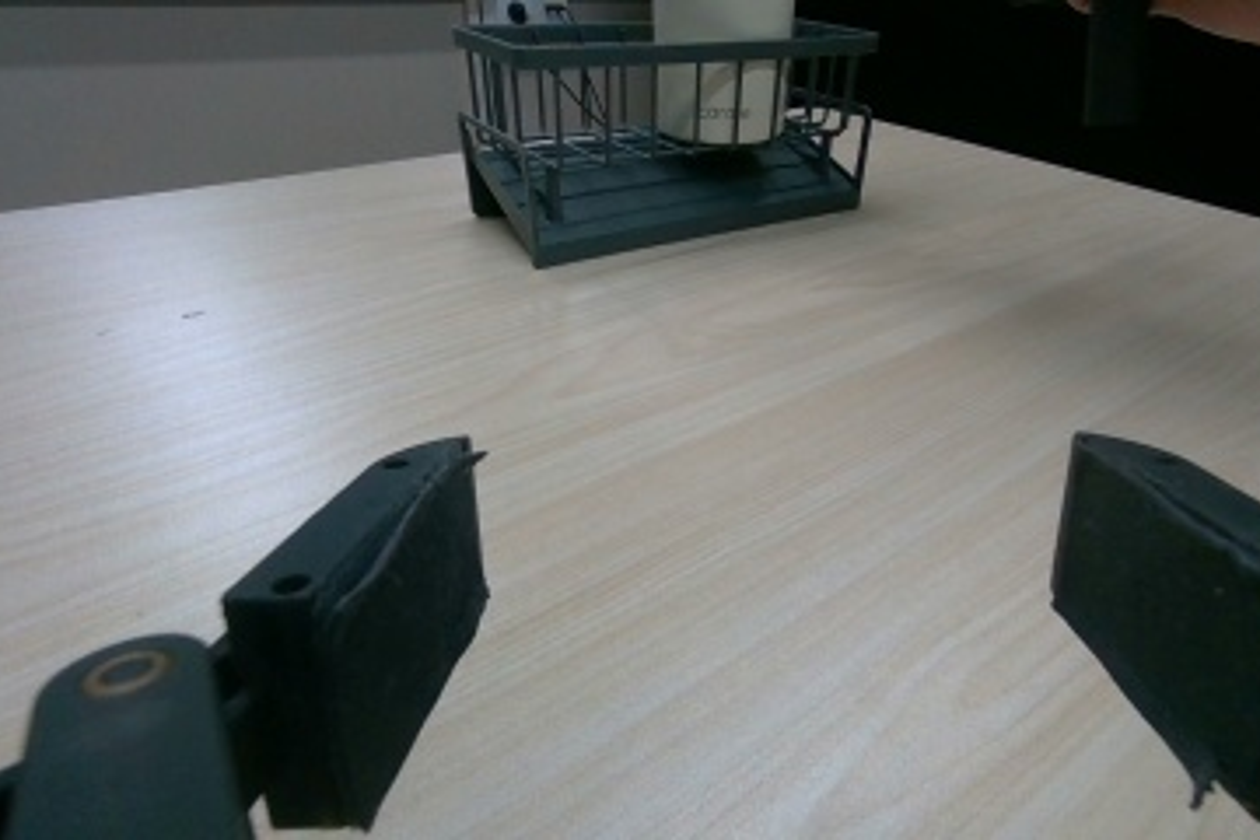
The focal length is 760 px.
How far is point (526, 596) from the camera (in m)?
0.205
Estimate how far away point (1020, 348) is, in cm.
34.8
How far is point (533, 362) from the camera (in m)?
0.312
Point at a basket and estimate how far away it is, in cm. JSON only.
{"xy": [603, 183], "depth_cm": 44.6}
